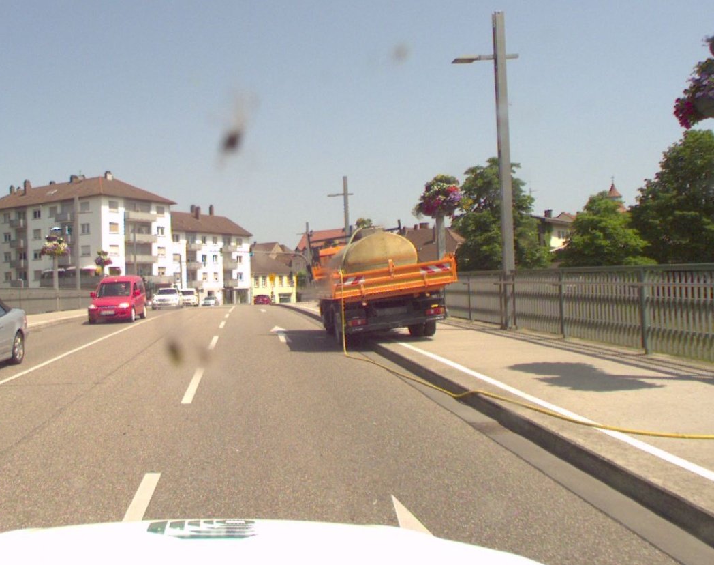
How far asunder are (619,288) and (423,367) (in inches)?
139

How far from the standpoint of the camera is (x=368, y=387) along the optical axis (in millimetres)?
9053

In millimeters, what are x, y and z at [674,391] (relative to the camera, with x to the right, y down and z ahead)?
(3131, 1120, 7994)

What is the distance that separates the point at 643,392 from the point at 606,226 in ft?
194

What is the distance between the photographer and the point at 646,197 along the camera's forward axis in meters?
68.7

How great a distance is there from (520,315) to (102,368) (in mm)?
8992

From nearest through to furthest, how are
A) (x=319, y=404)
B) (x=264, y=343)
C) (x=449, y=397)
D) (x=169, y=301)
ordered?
(x=319, y=404), (x=449, y=397), (x=264, y=343), (x=169, y=301)

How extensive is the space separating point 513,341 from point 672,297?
3155 millimetres

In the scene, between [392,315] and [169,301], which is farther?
[169,301]

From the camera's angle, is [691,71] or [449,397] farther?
[691,71]

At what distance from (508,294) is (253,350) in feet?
19.4

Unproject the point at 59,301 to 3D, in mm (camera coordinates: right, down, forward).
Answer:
(-16309, 1106, 33426)

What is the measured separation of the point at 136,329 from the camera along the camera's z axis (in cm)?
1865

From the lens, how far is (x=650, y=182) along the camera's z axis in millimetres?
69781

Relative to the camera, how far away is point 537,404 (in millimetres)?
7260

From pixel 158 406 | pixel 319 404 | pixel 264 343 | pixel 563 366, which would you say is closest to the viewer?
pixel 158 406

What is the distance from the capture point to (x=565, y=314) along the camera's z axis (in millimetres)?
13448

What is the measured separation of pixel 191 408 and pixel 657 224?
69.6 metres

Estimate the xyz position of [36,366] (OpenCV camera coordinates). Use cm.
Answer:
(-561, 148, 1061)

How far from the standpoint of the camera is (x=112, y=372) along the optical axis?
9.87 metres

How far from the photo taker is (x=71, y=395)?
25.5 feet

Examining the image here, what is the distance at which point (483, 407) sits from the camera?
780 centimetres

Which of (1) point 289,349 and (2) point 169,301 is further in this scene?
(2) point 169,301
